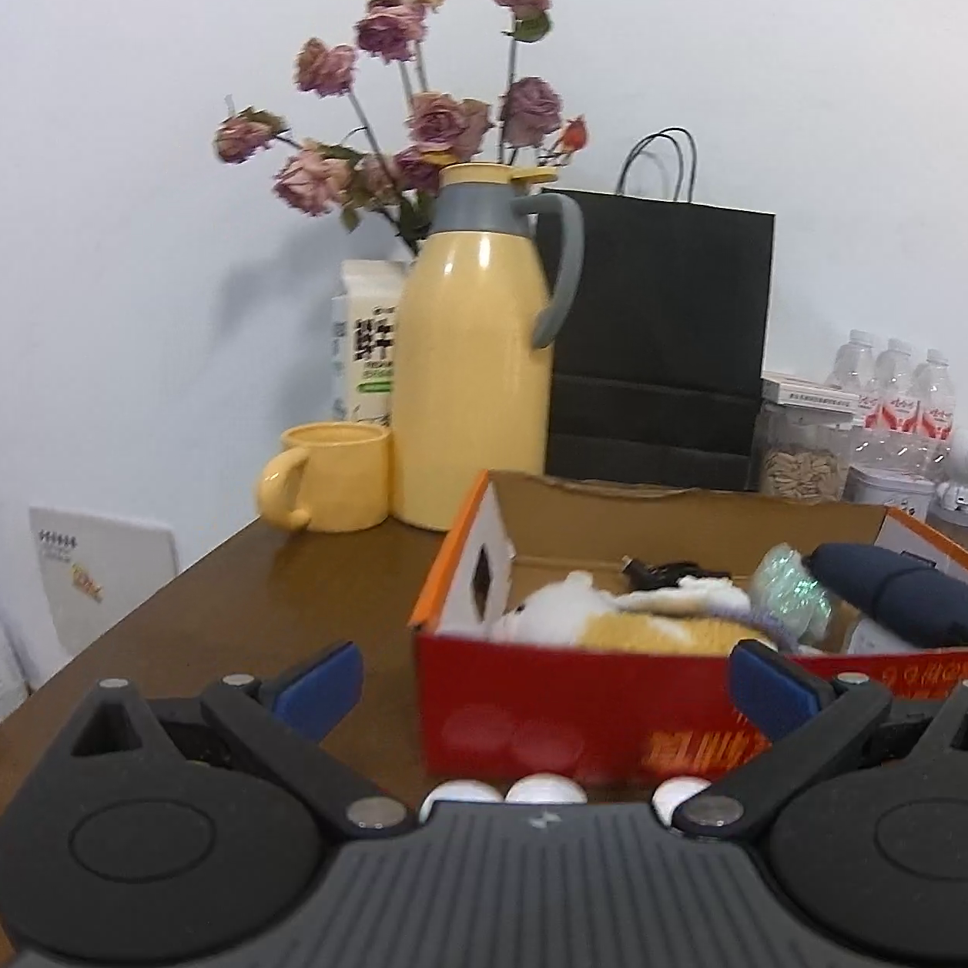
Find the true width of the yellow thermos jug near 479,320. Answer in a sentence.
The breadth of the yellow thermos jug near 479,320 is about 133 mm.
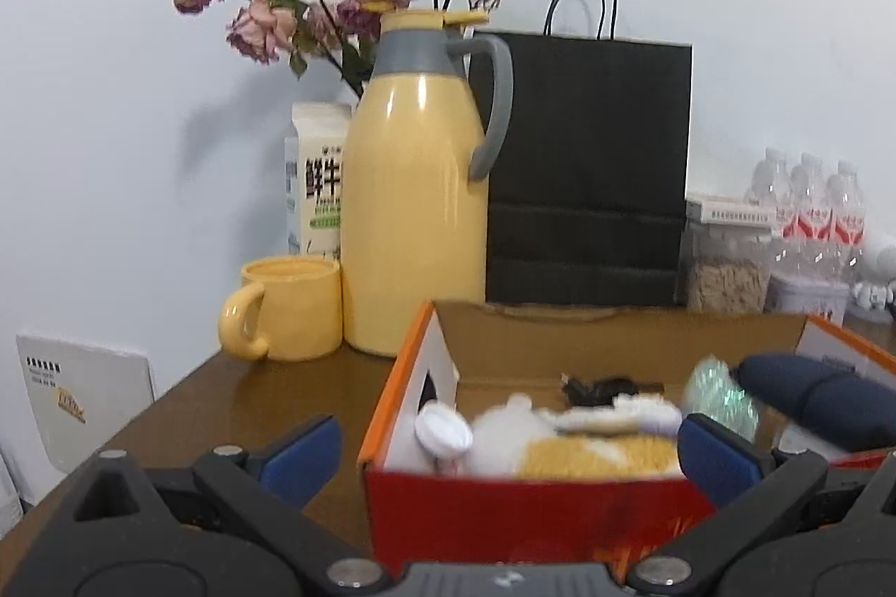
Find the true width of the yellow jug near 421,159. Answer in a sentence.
The breadth of the yellow jug near 421,159 is about 131 mm.
